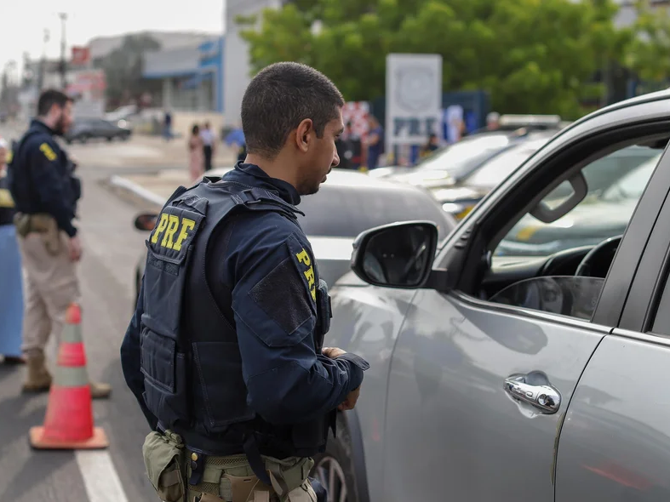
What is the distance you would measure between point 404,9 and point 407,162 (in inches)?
462

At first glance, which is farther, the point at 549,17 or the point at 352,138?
the point at 549,17

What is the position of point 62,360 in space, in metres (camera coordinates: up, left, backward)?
(-0.61, 1.51, -5.74)

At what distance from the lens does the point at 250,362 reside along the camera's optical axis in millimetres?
2106

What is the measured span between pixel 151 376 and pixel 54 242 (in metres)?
4.71

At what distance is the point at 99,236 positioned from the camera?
56.4ft

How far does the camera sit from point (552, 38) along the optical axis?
34454mm

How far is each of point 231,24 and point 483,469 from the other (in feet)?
237

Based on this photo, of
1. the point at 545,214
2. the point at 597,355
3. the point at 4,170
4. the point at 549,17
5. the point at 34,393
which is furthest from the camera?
the point at 549,17

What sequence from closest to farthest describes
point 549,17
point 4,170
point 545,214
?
point 545,214
point 4,170
point 549,17

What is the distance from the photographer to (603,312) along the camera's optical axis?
2.28 metres

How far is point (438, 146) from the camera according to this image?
23.7m

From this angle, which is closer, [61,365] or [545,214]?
[545,214]

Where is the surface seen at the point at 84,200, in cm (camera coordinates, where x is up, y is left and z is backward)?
(122, 602, -2483)

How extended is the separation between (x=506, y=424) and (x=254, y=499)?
61 centimetres

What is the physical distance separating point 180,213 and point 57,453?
3798 millimetres

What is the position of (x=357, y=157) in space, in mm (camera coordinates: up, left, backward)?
(2214, -546, -24416)

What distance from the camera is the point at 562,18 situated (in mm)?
34044

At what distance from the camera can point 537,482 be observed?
2.24 meters

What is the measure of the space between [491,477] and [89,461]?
361 cm

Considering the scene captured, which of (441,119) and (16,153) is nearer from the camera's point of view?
(16,153)

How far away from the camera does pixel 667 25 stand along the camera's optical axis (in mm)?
35577

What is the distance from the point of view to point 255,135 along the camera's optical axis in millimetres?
2288
